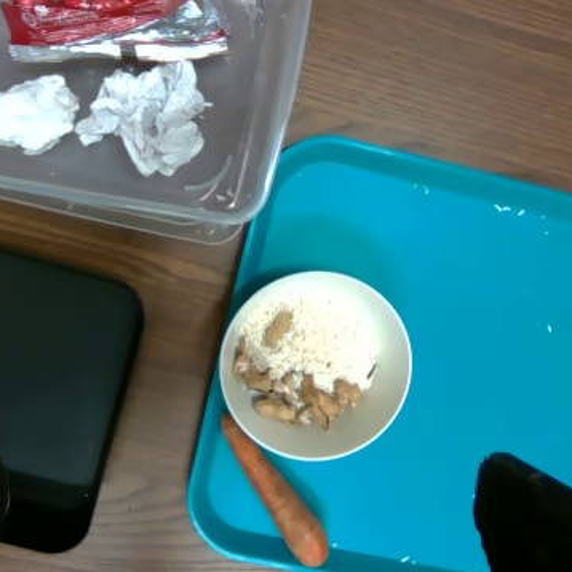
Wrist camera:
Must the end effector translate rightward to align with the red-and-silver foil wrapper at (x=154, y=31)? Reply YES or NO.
NO.
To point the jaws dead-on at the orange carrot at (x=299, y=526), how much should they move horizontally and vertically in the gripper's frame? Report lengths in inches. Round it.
Right: 2 in, then down: 9 in.
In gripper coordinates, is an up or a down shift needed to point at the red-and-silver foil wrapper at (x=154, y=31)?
Up.
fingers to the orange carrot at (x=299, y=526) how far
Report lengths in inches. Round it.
11 in.
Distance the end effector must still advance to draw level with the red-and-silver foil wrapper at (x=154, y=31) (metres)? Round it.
0.27 m.
